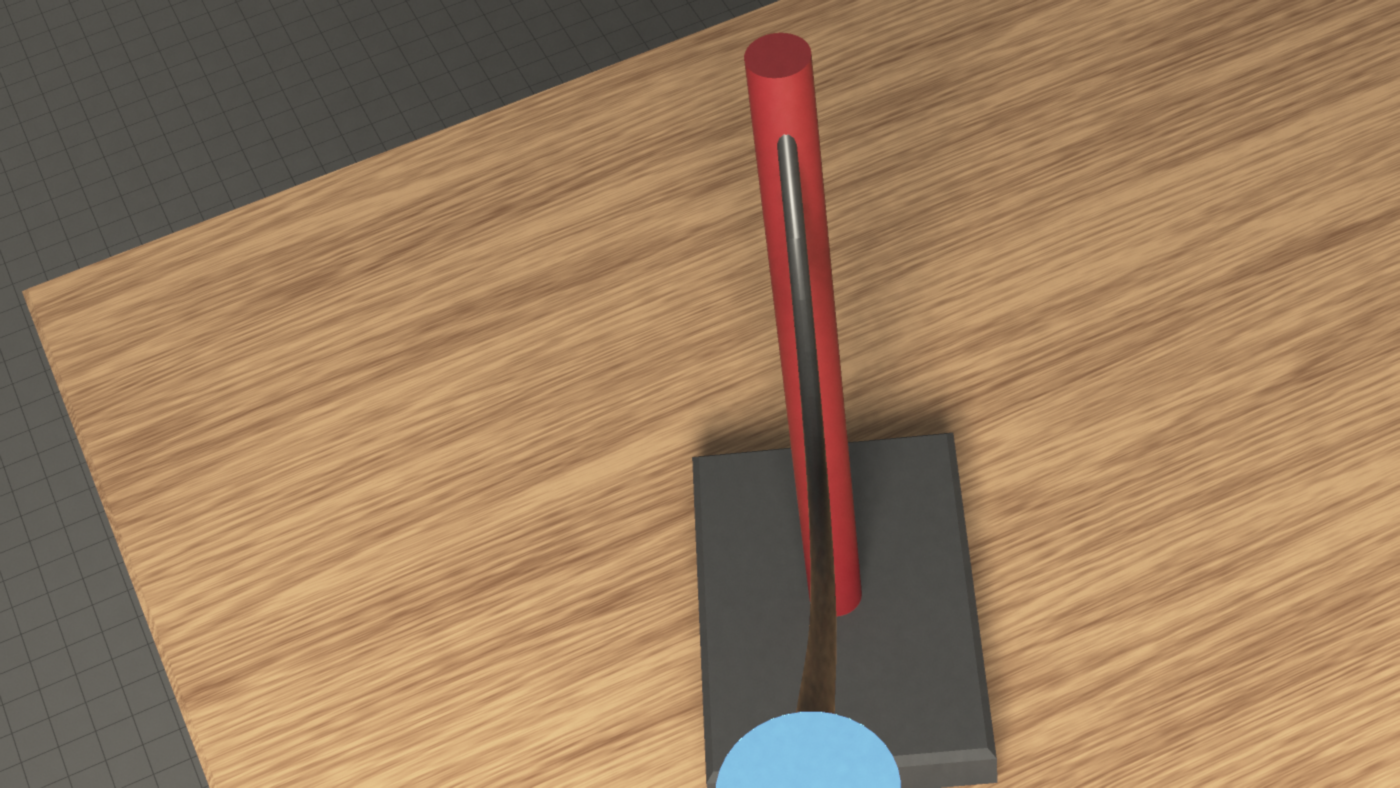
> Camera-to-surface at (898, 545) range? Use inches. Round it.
25 inches
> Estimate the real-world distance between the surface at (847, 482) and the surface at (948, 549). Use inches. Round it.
2 inches
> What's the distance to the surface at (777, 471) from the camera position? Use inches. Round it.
26 inches
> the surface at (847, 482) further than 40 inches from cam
Nope
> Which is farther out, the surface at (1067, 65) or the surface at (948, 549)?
The surface at (1067, 65)
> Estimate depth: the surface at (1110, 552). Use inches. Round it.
26 inches
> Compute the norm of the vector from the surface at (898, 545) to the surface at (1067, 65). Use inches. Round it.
8 inches
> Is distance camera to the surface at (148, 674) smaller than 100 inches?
Yep
